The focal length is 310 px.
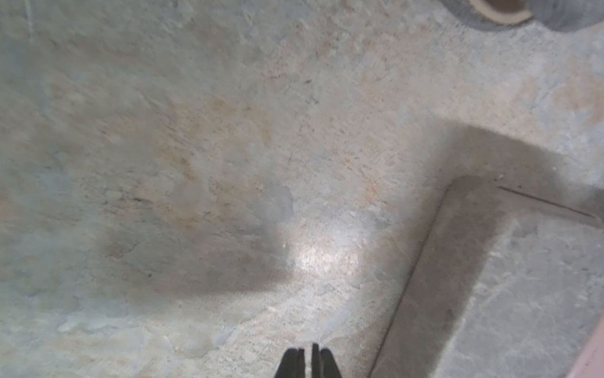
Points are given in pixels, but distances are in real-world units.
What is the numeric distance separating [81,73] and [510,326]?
144mm

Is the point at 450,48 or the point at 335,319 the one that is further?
the point at 335,319

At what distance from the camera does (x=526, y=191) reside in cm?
12.7

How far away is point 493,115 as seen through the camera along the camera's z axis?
11.1 centimetres

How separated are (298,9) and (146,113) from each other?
0.050 meters

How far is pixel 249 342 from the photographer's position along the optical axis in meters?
0.118

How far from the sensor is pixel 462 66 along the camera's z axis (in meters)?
0.102

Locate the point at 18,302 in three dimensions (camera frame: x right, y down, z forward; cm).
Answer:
(-8.4, 3.1, 9.4)

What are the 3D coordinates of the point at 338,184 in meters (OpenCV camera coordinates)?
(0.012, -0.001, 0.106)

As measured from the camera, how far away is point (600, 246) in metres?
0.095

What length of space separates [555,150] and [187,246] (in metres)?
0.146

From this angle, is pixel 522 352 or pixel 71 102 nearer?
pixel 71 102

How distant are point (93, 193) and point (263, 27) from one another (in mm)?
65

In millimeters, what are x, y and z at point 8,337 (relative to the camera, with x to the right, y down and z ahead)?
(-90, 42, 97)

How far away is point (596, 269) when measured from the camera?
9.8 cm

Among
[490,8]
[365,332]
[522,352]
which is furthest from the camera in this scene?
[365,332]

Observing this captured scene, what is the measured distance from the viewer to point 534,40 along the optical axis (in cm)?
10.5

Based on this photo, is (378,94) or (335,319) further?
(335,319)

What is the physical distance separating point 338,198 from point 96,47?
0.262 feet

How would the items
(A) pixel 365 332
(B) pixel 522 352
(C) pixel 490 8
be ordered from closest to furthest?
(C) pixel 490 8 < (B) pixel 522 352 < (A) pixel 365 332

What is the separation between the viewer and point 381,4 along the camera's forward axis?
0.091 m

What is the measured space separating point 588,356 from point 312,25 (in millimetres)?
147

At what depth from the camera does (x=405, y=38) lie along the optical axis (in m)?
0.095
